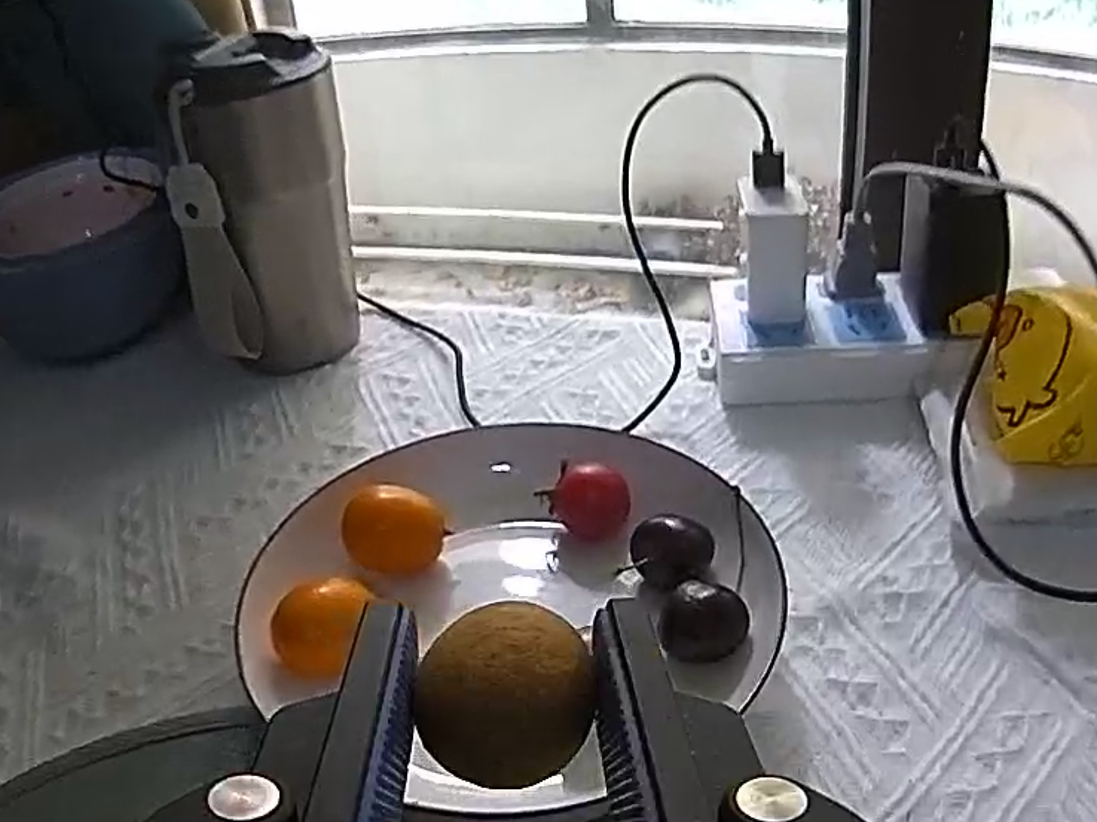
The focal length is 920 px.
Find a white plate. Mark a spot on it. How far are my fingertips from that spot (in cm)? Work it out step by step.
Where the fingertips would meet: at (507, 637), depth ≈ 12.9 cm
White plate: at (492, 476), depth ≈ 35.8 cm
Ahead = object depth − fingertip depth = 35.8 − 12.9 = 22.9 cm
Right of the fingertips ≈ -0.4 cm
Down from the fingertips ≈ -0.1 cm
Distance = √(ahead² + right² + down²) = √(22.9² + (-0.4)² + (-0.1)²) = 22.9 cm
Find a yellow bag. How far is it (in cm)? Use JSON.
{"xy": [1070, 402], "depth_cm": 28.5}
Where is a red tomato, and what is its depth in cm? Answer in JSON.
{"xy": [590, 495], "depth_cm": 32.9}
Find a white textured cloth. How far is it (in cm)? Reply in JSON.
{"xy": [971, 711], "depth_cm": 25.4}
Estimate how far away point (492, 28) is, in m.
1.91
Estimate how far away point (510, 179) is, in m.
1.96
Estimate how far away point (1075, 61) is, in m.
1.58
